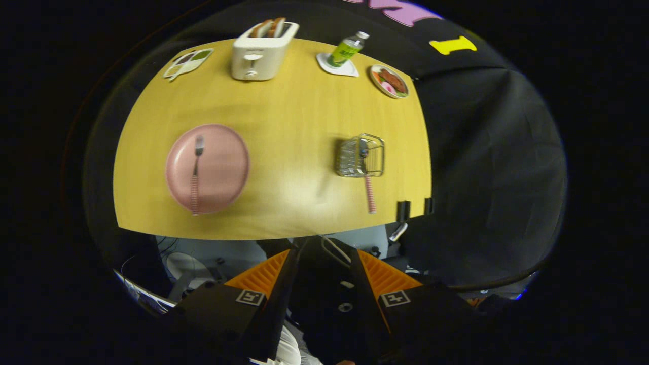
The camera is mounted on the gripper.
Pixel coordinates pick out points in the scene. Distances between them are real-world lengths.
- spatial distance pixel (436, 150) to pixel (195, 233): 134.3 centimeters
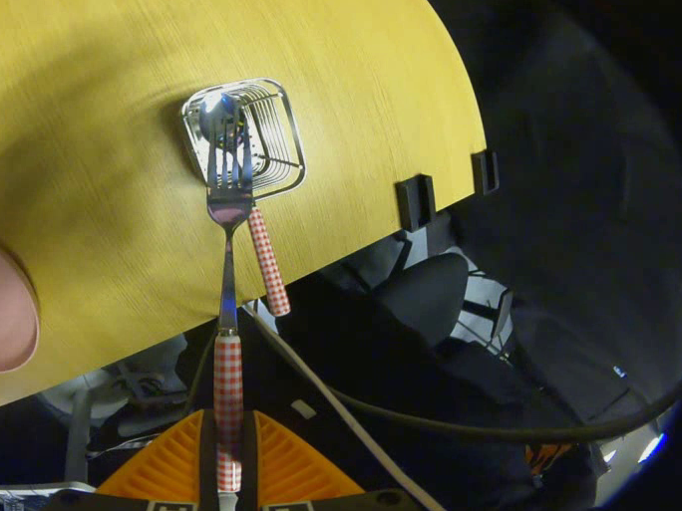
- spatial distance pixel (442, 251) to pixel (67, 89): 168.2 centimeters
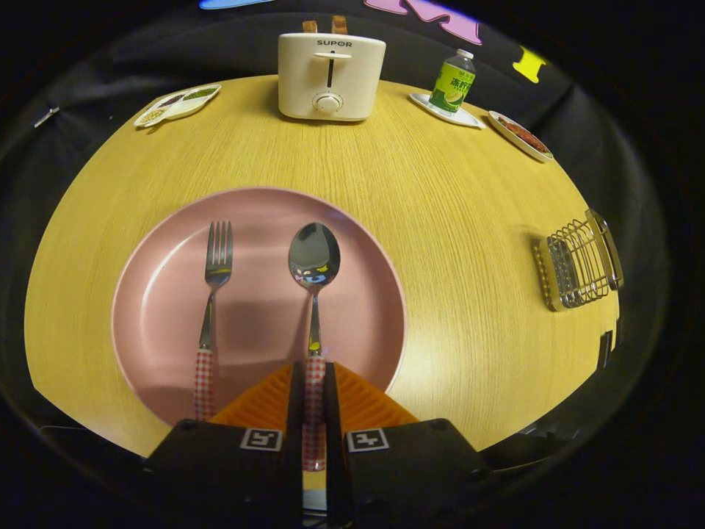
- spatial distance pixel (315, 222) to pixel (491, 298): 17.8 centimeters
